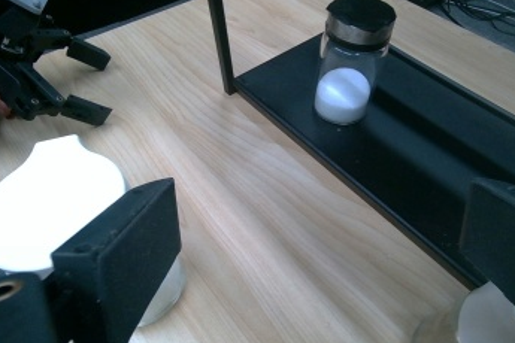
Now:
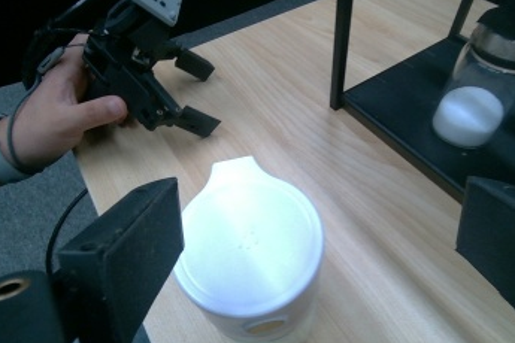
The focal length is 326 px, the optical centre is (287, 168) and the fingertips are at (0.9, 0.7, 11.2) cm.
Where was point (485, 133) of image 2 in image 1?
[354, 109]
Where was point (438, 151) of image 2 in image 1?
[315, 128]
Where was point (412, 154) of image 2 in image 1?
[292, 132]
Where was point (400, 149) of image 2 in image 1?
[283, 128]
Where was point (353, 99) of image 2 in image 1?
[243, 83]
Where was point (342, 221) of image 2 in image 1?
[224, 197]
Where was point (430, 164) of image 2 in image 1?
[306, 140]
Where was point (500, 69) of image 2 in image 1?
[353, 51]
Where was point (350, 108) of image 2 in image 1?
[241, 92]
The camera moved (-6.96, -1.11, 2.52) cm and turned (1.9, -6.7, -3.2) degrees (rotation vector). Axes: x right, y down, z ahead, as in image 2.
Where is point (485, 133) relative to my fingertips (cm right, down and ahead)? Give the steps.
Same point in image 1: (354, 109)
Lens distortion: small
Without the rotation = (354, 109) rotated by (-1.9, 6.7, 3.2) degrees = (397, 123)
Parallax in x = 397 − 485 = -88 px
Pixels from centre = 397 − 287 = 110 px
Depth = (focal length × move right − pixels from centre × move ahead) / parallax = (326 × (-6.96) − 110 × 2.52) / (-88) = (-2268.96 − 277.2) / (-88) = -2546.16 / (-88) = 28.9 cm
Right of the camera ≈ 17.7 cm
Down from the camera ≈ -3.1 cm
From the fingertips = (right, down, depth) − fingertips = (17.7, -3.1, 28.9) − (0.9, 0.7, 11.2) = (16.8, -3.8, 17.7) cm
Would closing now pinch that exact spot? no
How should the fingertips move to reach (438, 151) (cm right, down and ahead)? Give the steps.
Same point in image 1: (315, 128)
Lens distortion: small
Without the rotation = (315, 128) rotated by (-1.9, 6.7, 3.2) degrees = (356, 141)
Parallax in x = 356 − 438 = -82 px
Pixels from centre = 356 − 287 = 69 px
Depth = (focal length × move right − pixels from centre × move ahead) / parallax = (326 × (-6.96) − 69 × 2.52) / (-82) = (-2268.96 − 173.88) / (-82) = -2442.84 / (-82) = 29.8 cm
Right of the camera = (x − centre x) × depth / focal length = (438 − 287) × 29.8 / 326 = 13.8 cm
Down from the camera = (y − centre y) × depth / focal length = (151 − 168) × 29.8 / 326 = -1.6 cm
From the fingertips = (right, down, depth) − fingertips = (13.8, -1.6, 29.8) − (0.9, 0.7, 11.2) = (12.9, -2.3, 18.6) cm
Would closing now pinch that exact spot? no
